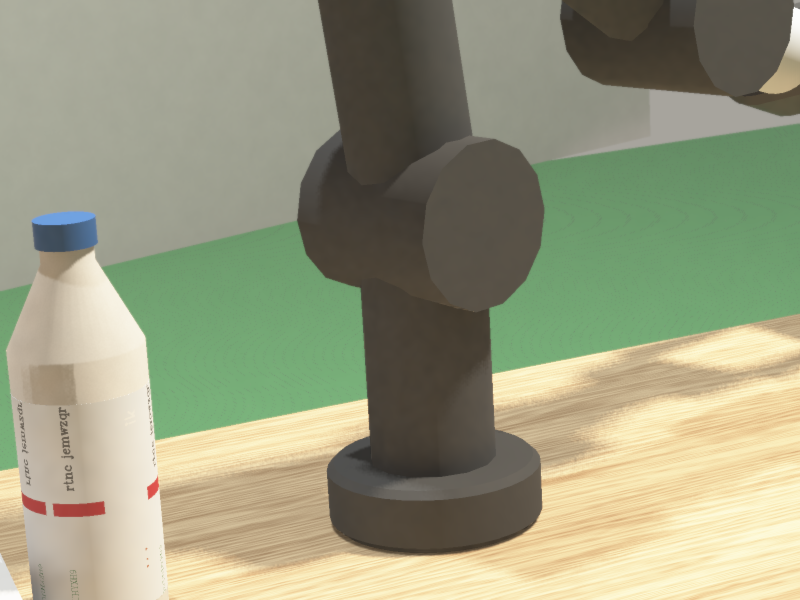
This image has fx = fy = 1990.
Comparing point (575,293) and the bottle at (84,428), the more distant object is point (575,293).
The range from the camera to point (703,580) is one hundred centimetres.
Point (500,413) is at a depth of one hundred twenty-eight centimetres.
The distance between the lens and point (47,490) is ninety-five centimetres.
Straight-line distance, the bottle at (84,428) to point (500,413): forty-one centimetres.
From the viewpoint of this photo, point (82,569) is ninety-five centimetres away.
